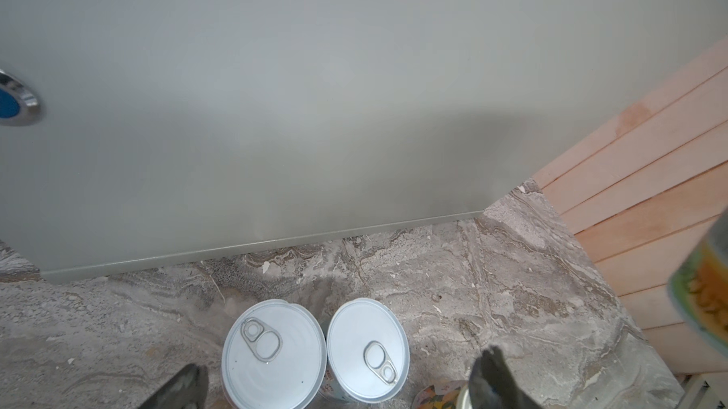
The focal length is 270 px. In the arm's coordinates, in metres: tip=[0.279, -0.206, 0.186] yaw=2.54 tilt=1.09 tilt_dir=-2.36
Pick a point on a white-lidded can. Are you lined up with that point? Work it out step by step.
White-lidded can: pixel (274, 349)
Where the gripper would land if it went straight down: (274, 398)
Gap right in the picture ≈ -0.004 m
Gap up in the picture ≈ 0.029 m
Picture right, in the arm's axes = (cos(yaw), sin(yaw)) = (cos(2.54), sin(2.54)) = (-0.824, 0.566)
Picture up, in the arm's axes = (-sin(yaw), cos(yaw)) = (-0.566, -0.824)
Move = gap right × picture right + gap up × picture up = -0.004 × (-0.824, 0.566) + 0.029 × (-0.566, -0.824) = (-0.013, -0.026) m
New position = tip + move = (0.279, -0.206) + (-0.013, -0.026) = (0.266, -0.232) m
Length of the move = √((-0.013)² + (-0.026)²) = 0.029 m
Lined up (within 0.02 m)? 0.029 ≥ 0.02, so no
